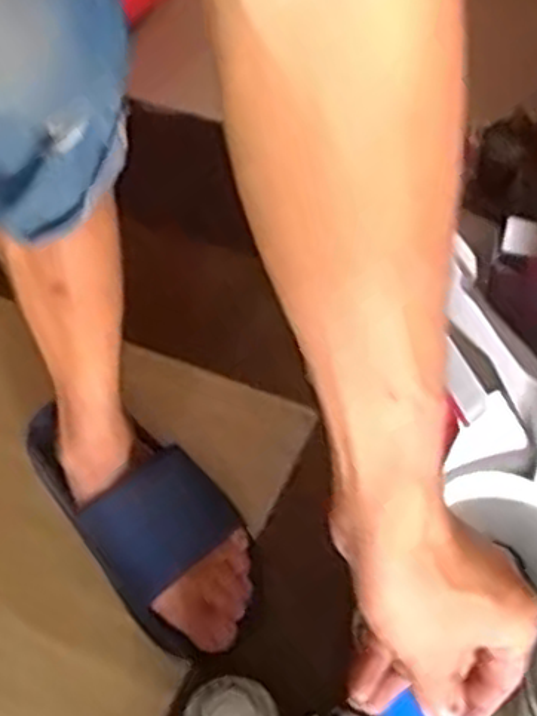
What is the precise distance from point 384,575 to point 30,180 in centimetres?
34.4

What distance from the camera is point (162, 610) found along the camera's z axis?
76.2 centimetres

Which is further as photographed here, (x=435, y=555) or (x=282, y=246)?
(x=435, y=555)

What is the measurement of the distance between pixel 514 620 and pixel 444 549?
50 millimetres

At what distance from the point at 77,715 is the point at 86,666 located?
4.0 cm

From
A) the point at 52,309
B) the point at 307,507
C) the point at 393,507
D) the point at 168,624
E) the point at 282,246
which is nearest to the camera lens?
the point at 282,246

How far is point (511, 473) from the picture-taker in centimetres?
72.1

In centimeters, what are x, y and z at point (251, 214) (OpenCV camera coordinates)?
(-0.6, -5.2, 35.0)

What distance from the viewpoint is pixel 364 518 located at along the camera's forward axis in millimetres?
406

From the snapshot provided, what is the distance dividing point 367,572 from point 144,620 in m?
0.42

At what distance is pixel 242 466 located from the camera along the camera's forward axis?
90.9cm

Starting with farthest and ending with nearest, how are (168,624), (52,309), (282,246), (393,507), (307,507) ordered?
(307,507)
(168,624)
(52,309)
(393,507)
(282,246)

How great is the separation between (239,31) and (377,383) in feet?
0.46

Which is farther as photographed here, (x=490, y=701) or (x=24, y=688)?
(x=24, y=688)

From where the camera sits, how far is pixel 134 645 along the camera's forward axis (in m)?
0.79

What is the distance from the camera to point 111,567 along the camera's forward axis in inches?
31.66

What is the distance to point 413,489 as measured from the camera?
0.39m

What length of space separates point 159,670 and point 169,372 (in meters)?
0.29

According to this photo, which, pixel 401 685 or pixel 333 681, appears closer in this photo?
pixel 401 685

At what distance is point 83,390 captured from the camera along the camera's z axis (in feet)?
2.40

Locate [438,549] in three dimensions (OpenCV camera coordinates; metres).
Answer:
(0.073, 0.082, 0.408)

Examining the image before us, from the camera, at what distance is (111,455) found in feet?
2.52

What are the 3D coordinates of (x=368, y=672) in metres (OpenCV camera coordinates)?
(0.050, 0.156, 0.471)
